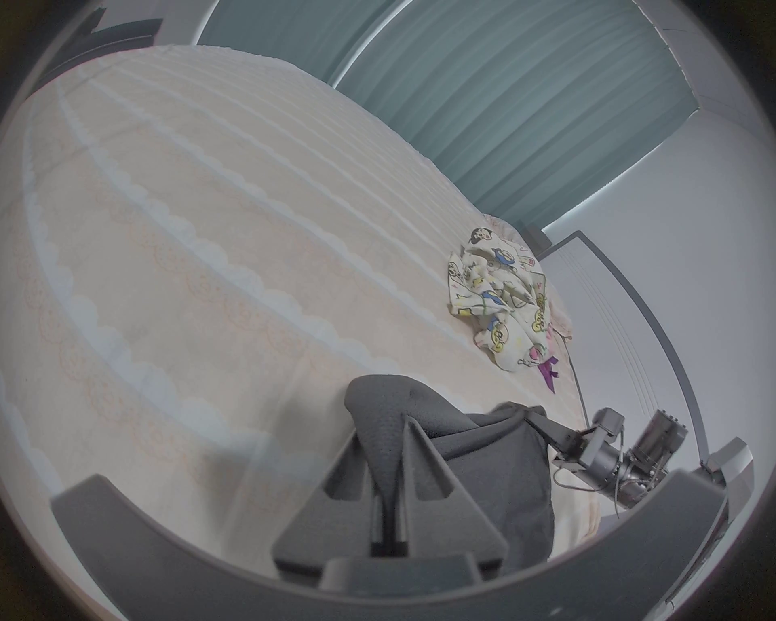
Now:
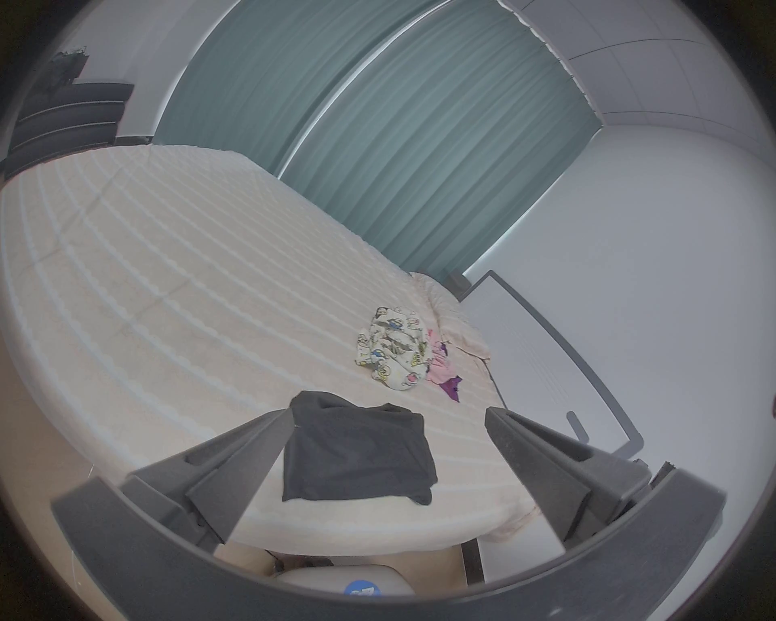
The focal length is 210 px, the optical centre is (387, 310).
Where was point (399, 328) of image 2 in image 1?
[509, 265]
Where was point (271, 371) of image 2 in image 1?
[248, 300]
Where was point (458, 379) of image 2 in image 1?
[554, 359]
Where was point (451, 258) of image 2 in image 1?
[529, 210]
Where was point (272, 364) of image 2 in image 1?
[257, 280]
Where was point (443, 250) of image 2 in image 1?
[523, 198]
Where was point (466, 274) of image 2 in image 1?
[545, 231]
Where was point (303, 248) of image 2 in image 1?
[361, 137]
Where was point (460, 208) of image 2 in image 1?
[549, 150]
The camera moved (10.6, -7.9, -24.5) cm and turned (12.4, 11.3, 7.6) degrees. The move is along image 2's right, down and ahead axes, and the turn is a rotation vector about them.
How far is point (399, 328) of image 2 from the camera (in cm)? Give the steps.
Match in image 1: (509, 265)
Lens distortion: too large to triangulate
Depth ≈ 63.7 cm
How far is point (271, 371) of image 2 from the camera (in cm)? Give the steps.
Match in image 1: (248, 300)
Lens distortion: too large to triangulate
Depth ≈ 33.4 cm
